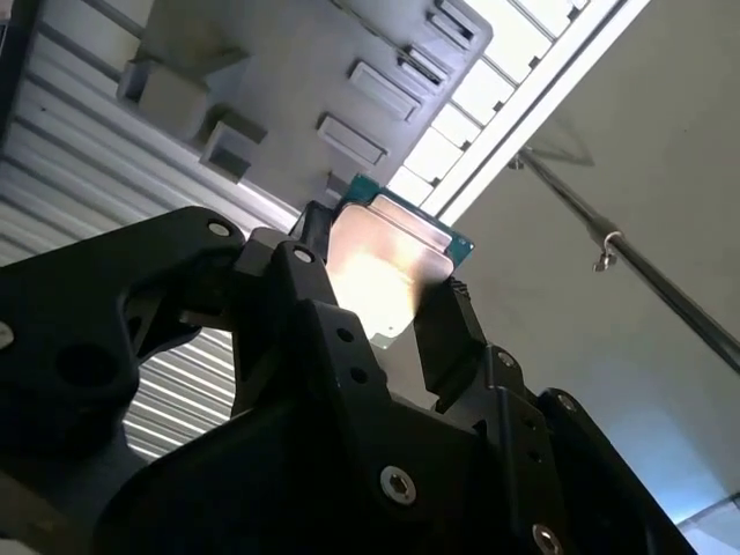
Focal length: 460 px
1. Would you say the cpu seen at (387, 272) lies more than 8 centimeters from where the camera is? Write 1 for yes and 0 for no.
1
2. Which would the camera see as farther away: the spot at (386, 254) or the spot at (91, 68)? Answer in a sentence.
That's the spot at (91, 68).
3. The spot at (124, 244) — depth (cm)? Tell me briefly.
Depth: 8.5 centimeters.
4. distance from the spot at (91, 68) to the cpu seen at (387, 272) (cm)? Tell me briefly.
Estimated: 34.2 centimeters.
